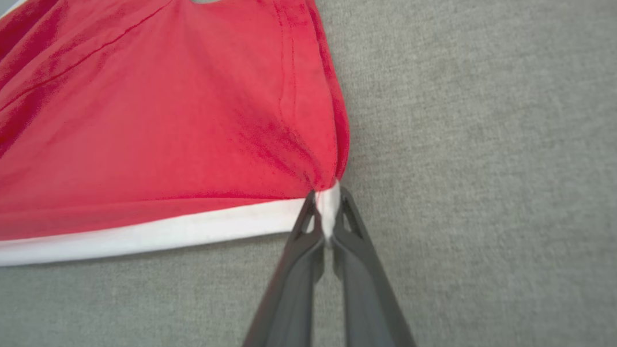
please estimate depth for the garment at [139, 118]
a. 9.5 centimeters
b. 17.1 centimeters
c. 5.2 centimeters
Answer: b
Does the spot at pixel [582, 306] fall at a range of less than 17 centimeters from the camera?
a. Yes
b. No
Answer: a
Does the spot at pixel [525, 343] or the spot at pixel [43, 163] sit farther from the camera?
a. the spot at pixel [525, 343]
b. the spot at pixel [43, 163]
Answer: b
